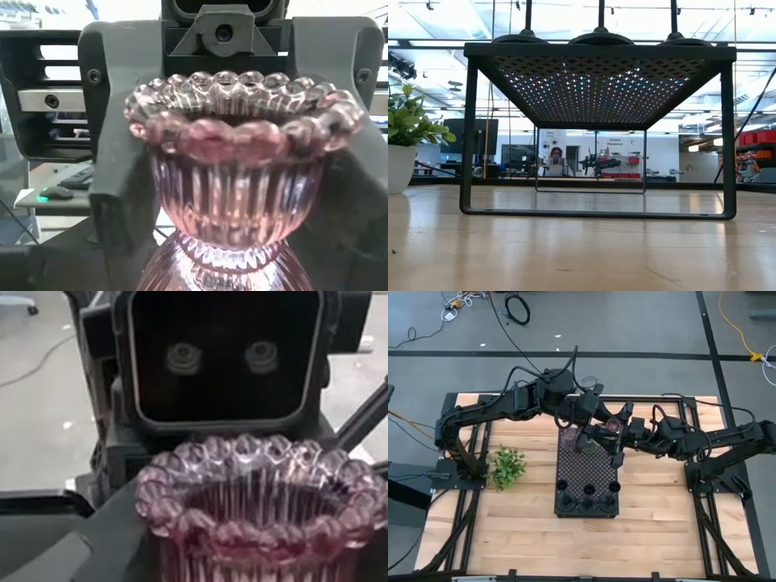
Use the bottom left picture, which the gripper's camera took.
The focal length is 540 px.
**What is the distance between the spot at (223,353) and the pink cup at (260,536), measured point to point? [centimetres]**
5.0 centimetres

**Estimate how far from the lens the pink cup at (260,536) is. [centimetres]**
7.9 centimetres

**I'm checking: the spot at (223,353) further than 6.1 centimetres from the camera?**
yes

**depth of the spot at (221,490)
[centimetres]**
8.9 centimetres

